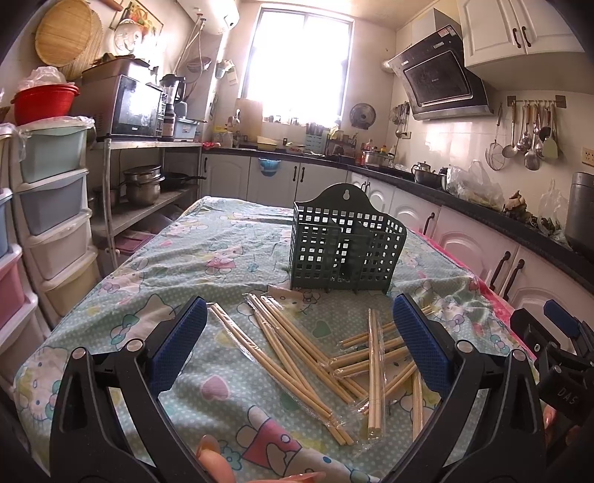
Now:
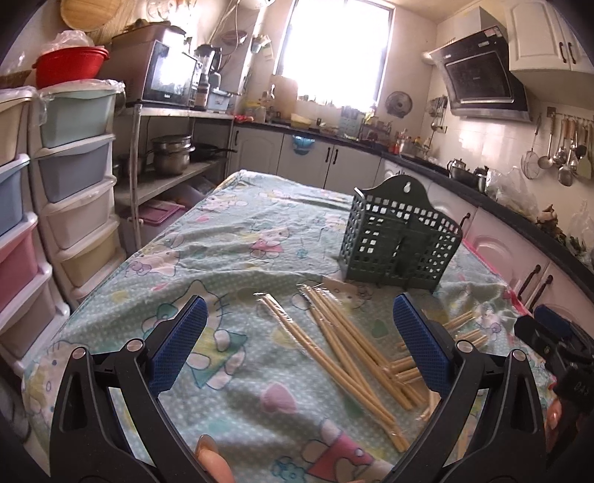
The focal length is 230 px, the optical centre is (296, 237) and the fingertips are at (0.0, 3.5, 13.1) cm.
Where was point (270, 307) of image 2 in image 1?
[217, 314]
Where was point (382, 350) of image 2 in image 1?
[323, 348]
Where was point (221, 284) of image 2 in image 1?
[175, 296]
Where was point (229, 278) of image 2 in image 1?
[182, 291]
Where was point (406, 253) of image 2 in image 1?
[354, 258]
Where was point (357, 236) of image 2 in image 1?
[296, 246]
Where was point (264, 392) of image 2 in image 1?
[203, 383]
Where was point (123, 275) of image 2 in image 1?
[96, 294]
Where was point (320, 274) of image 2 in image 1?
[267, 284]
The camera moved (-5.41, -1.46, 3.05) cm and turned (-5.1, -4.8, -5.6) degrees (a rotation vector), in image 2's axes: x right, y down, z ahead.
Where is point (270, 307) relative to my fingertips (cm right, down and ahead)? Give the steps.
Match in image 1: (217, 314)
Lens distortion: too large to triangulate
Depth by eye: about 24.6 cm
Right of the camera: about -2.9 cm
Down from the camera: about 7.9 cm
From the fingertips = (right, down, depth) - fingertips = (-2.9, 7.9, 24.6) - (0.0, 3.5, 13.1) = (-2.9, 4.4, 11.5) cm
Would closing now pinch that exact spot? no
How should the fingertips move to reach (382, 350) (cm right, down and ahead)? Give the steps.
Match in image 1: (323, 348)
Lens distortion: too large to triangulate
Depth by eye: about 21.6 cm
Right of the camera: about 9.4 cm
Down from the camera: about 12.4 cm
From the fingertips = (right, down, depth) - fingertips = (9.4, 12.4, 21.6) - (0.0, 3.5, 13.1) = (9.4, 8.9, 8.5) cm
Would closing now pinch that exact spot? no
